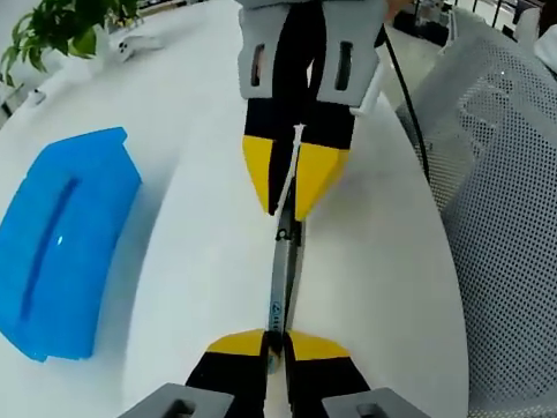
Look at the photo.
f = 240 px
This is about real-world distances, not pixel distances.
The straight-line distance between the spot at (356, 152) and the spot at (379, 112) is 82 mm.
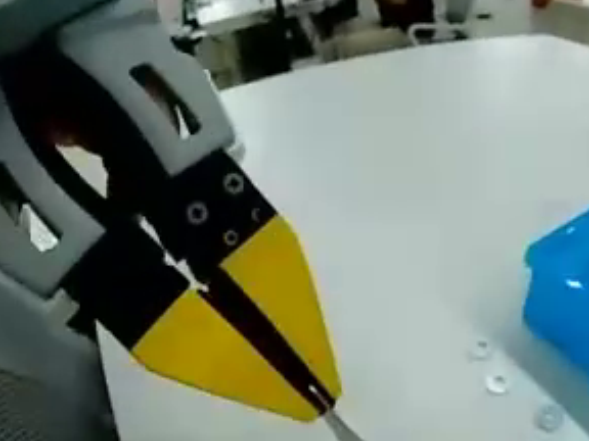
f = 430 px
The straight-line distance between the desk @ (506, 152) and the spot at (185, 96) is 408 mm.
